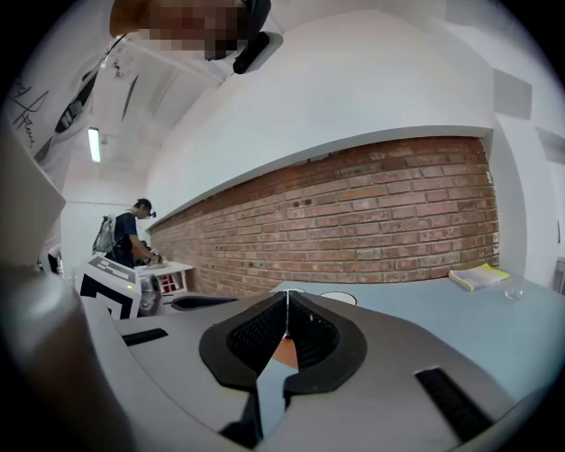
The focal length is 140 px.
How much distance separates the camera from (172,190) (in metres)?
1.460

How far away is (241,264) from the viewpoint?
968 millimetres

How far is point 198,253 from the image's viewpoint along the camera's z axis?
1307mm

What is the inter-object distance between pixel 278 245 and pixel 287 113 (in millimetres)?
760

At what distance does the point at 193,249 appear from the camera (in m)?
1.371

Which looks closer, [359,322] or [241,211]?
[359,322]

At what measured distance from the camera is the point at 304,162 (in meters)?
0.722

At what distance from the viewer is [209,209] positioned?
1.187 metres

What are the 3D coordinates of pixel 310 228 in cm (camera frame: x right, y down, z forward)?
(14.7, 1.4, 70.6)

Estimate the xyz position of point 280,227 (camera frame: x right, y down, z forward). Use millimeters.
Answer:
(-10, 11, 798)

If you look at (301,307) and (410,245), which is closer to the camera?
(301,307)

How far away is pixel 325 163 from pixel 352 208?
0.275 metres

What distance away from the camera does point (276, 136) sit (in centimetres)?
65.9

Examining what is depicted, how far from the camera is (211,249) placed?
46.19 inches

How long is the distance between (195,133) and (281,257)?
1.609m

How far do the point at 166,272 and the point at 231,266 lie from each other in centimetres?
76.7

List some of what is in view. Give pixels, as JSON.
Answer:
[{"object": "yellow book", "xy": [478, 275]}, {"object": "small glass", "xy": [513, 290]}]

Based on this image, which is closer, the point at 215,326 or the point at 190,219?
the point at 215,326
